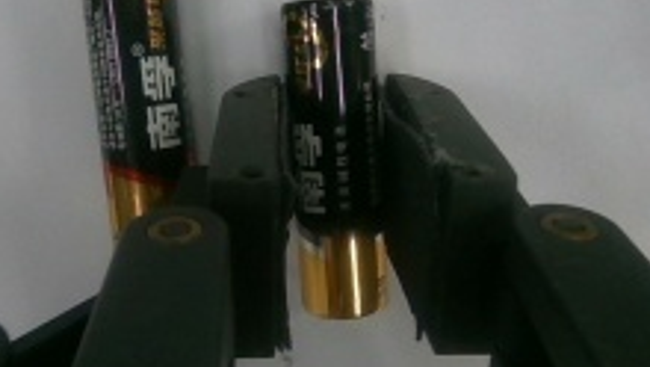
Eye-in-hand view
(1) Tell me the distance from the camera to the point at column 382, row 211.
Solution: About 9.2 centimeters.
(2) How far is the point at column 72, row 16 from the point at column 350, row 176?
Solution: About 5.3 centimeters, straight-line.
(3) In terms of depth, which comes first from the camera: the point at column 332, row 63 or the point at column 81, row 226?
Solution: The point at column 332, row 63 is nearer the lens.
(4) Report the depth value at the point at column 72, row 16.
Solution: Its depth is about 10.1 centimeters.
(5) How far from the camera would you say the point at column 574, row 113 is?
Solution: It's 10.9 centimeters away.
